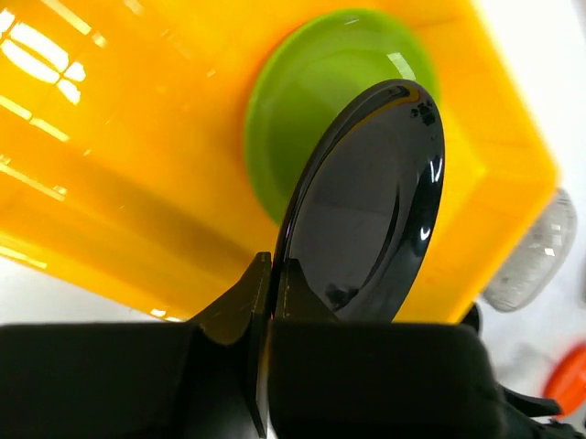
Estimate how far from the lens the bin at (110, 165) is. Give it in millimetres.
204 millimetres.
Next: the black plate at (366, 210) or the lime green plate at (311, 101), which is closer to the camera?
The black plate.
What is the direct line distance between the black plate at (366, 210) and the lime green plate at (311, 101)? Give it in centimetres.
8.9 centimetres.
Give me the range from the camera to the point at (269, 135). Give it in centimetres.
22.6 centimetres.
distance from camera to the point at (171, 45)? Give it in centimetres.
19.8 centimetres.
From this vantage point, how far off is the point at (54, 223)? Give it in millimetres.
175 millimetres.
